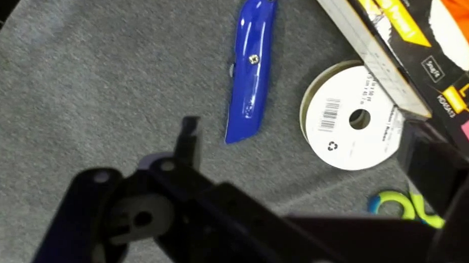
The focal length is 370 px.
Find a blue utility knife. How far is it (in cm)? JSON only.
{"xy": [252, 66], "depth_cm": 32.0}
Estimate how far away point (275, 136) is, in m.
0.355
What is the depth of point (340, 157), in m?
0.344
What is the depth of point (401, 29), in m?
0.253
